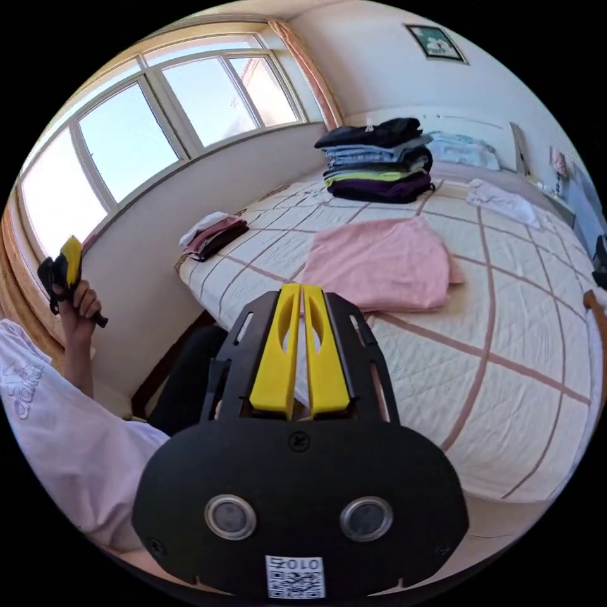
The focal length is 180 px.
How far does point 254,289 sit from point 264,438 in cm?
40.2

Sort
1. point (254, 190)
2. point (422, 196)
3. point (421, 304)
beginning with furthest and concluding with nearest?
1. point (254, 190)
2. point (422, 196)
3. point (421, 304)

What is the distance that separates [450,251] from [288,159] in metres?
1.607

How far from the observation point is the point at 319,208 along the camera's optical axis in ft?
2.060

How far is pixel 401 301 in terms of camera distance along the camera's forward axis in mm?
257

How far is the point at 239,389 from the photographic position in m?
0.063

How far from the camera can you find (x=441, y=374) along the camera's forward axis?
0.176 meters

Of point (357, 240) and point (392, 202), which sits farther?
point (392, 202)

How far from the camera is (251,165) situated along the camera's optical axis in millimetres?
1071

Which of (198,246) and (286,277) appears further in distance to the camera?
(198,246)

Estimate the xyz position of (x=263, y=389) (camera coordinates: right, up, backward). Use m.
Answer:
(-0.016, -0.031, -0.064)

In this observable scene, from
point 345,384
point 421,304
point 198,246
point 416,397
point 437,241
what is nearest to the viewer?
point 345,384

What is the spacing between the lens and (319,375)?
69 mm

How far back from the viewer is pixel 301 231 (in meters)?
0.534

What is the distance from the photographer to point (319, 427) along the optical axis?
1.89 inches

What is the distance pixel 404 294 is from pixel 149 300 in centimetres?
136.3

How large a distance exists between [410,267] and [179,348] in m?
1.473

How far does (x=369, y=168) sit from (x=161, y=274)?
1287 mm

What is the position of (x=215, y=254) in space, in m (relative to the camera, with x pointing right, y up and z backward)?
(-0.380, 0.236, -0.680)

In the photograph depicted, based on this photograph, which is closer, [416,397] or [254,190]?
[416,397]

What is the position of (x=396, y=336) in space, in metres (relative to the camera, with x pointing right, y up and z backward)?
(0.132, -0.037, -0.230)

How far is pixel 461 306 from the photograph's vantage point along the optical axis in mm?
211
